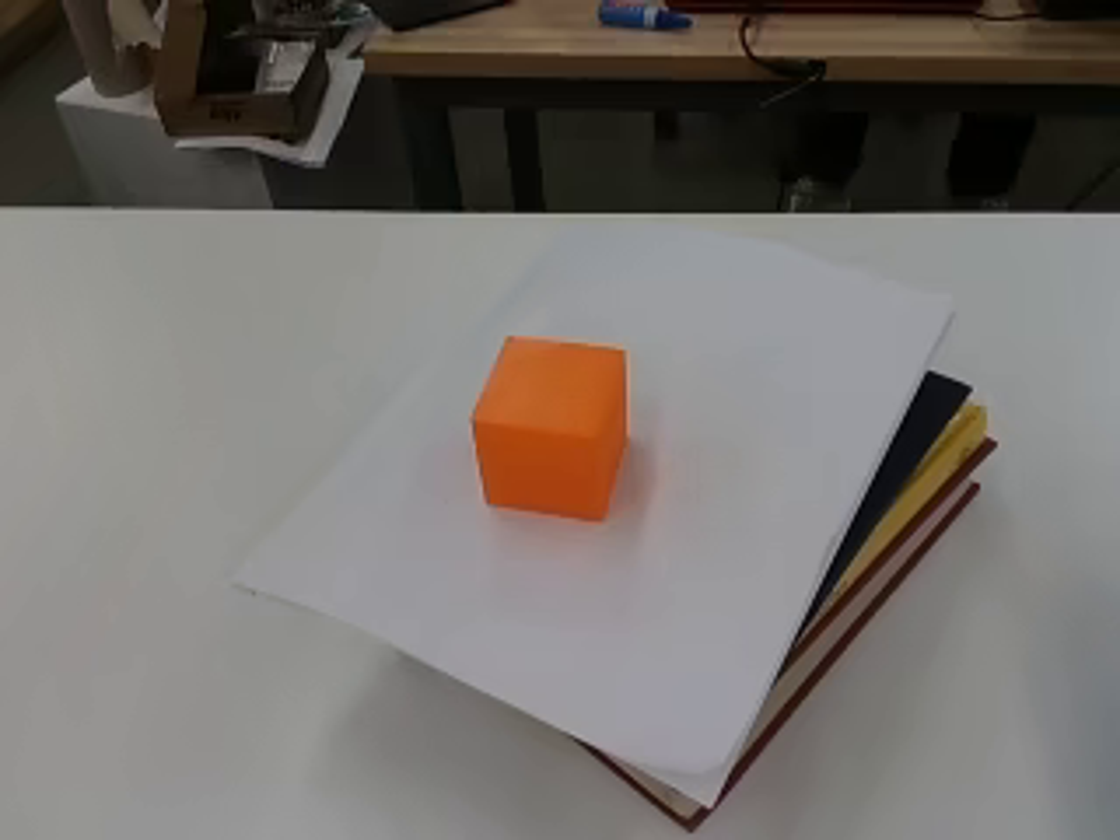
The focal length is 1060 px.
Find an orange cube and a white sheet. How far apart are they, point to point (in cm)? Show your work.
Orange cube: pixel (551, 425), depth ≈ 39.5 cm
White sheet: pixel (701, 526), depth ≈ 41.9 cm
Difference in the image plane ≈ 7.1 cm
Depth difference = 41.9 - 39.5 = 2.4 cm
Total distance = √(difference in the image plane² + depth difference²) = √(7.1² + 2.4²) = 7.5 cm
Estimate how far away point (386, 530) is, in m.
0.431
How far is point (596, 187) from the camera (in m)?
2.303
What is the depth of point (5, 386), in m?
0.670
